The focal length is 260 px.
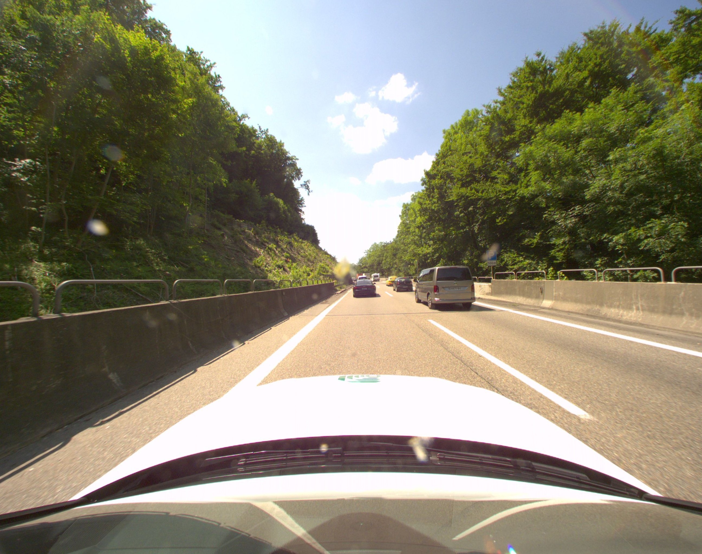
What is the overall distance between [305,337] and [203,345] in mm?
2341

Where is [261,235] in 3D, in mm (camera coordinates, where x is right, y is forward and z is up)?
(-16479, 45862, 6880)

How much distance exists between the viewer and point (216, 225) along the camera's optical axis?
36.7 m

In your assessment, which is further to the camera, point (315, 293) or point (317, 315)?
point (315, 293)

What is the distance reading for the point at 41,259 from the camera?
15.8 metres

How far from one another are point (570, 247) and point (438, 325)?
581 inches

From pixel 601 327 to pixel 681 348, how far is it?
7.09ft

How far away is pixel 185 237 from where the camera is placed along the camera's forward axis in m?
27.8

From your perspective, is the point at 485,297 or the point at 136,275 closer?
the point at 485,297

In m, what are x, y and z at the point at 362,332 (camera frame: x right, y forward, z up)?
(0.18, 7.50, -1.60)

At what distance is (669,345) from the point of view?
538cm

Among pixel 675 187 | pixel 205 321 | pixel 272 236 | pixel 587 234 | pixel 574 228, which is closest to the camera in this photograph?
pixel 205 321

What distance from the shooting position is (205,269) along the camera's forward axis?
2254 cm

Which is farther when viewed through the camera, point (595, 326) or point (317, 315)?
point (317, 315)

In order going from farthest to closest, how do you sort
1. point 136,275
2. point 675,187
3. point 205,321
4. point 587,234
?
point 136,275 > point 587,234 > point 675,187 > point 205,321

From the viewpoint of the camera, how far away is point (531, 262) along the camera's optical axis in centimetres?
1923

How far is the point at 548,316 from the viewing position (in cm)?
919

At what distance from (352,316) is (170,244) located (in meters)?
19.6

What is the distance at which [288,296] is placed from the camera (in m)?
12.3

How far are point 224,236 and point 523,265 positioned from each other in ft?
112

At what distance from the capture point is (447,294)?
10941mm

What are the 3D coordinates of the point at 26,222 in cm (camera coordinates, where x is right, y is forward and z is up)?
(-2264, 1805, 359)

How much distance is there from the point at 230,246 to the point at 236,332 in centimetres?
2993
